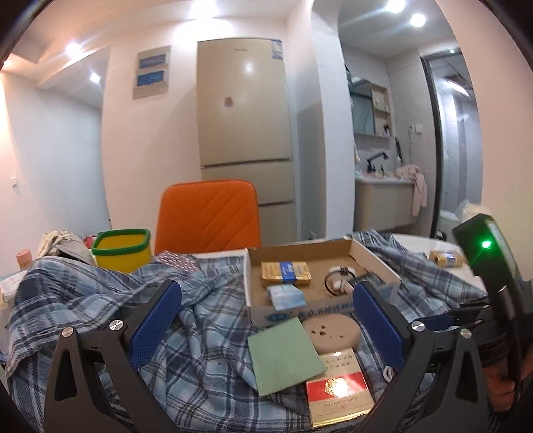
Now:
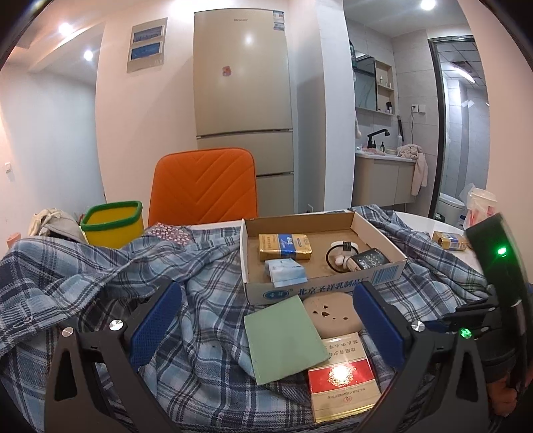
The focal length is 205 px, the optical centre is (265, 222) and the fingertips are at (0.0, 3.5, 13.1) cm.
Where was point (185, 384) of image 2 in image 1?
[192, 396]
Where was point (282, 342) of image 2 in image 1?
[283, 358]
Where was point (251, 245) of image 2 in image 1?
[254, 273]
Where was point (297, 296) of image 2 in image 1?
[297, 318]
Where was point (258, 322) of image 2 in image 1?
[260, 341]
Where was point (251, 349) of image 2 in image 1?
[254, 365]
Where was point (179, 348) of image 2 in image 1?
[187, 365]
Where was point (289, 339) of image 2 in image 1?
[289, 355]
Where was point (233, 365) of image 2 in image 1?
[237, 379]
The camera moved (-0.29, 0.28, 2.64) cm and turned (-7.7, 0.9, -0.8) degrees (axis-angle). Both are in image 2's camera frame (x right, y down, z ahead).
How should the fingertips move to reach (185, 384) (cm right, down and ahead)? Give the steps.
Match in image 1: (192, 396)
Lens distortion: too large to triangulate
Depth ≈ 13.8 cm
Right of the camera ≈ -7.6 cm
Down from the camera ≈ 15.4 cm
Offset = (right, down, depth) - fingertips = (-7.6, 15.4, 13.8) - (0.0, 3.5, 13.1) = (-7.6, 11.9, 0.7) cm
Is that point where the fingertips would close? no
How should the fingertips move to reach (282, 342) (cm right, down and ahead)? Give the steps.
Match in image 1: (283, 358)
Lens distortion: too large to triangulate
Depth ≈ 17.4 cm
Right of the camera ≈ 1.7 cm
Down from the camera ≈ 11.7 cm
Offset = (right, down, depth) - fingertips = (1.7, 11.7, 17.4) - (0.0, 3.5, 13.1) = (1.7, 8.2, 4.3) cm
Is that point where the fingertips would close? no
